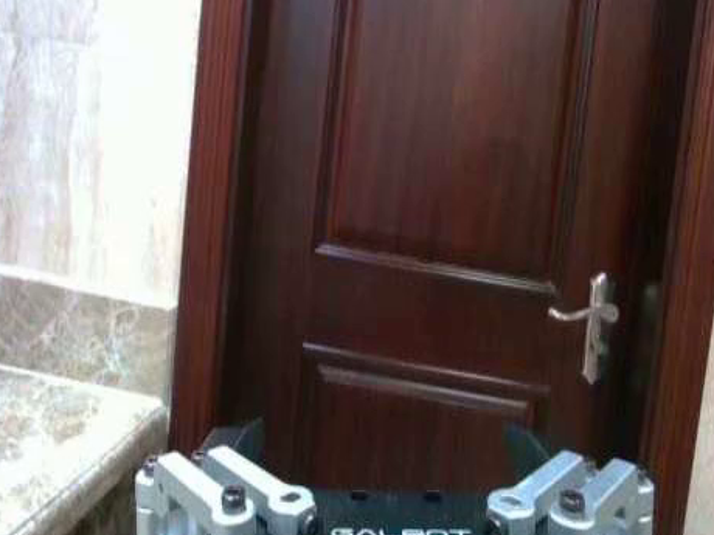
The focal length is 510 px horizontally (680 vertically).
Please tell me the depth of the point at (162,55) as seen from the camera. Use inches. Around 31.8 in
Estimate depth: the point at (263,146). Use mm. Around 884 mm
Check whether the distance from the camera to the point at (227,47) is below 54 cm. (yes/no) No
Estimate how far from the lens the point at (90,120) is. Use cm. Around 81.7 cm
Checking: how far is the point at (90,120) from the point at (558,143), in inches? Around 30.8 in
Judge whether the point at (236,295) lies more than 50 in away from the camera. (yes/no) No
